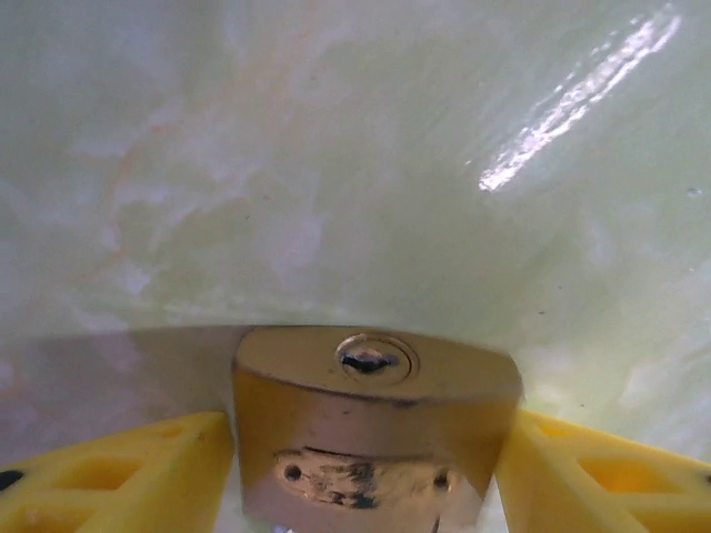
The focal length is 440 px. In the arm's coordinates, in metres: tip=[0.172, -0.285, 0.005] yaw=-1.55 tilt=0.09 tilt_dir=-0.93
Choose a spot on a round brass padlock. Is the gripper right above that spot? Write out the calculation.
Round brass padlock: at (376, 433)
Where the gripper would land: (360, 402)
Offset right in the picture ~ 0.001 m
Offset up in the picture ~ 0.012 m (measured parallel to the ground, though from here the point appears below the landing spot)
Picture right, in the arm's axes = (cos(yaw), sin(yaw)) = (cos(-1.55), sin(-1.55)) = (0.021, -1.000)
Picture up, in the arm's axes = (-sin(yaw), cos(yaw)) = (1.000, 0.021)
Move = offset right * picture right + offset up * picture up = 0.001 * (0.021, -1.000) + 0.012 * (1.000, 0.021) = (0.012, -0.001) m
Target = tip + move = (0.172, -0.285) + (0.012, -0.001) = (0.184, -0.286) m
Distance to move = sqrt(0.012**2 + (-0.001)**2) = 0.012 m
Lined up (within 0.02 m)? 0.012 < 0.02, so yes
